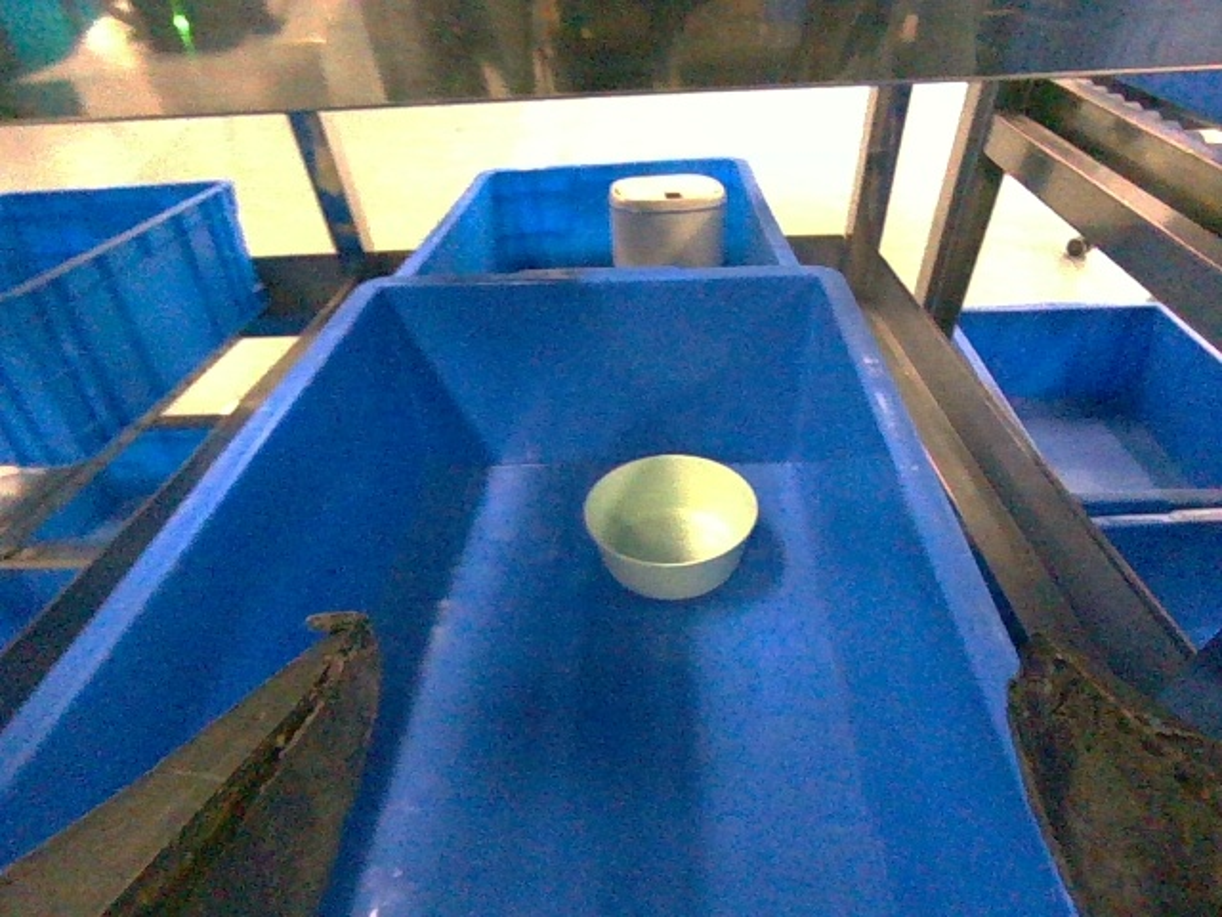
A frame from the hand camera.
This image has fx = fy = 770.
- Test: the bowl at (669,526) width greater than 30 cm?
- no
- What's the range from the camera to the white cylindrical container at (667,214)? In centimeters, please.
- 84.6 cm.
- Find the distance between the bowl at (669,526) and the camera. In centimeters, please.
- I'd estimate 59.1 cm.
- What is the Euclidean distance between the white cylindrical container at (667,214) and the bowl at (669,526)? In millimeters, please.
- Around 414 mm, point to point.
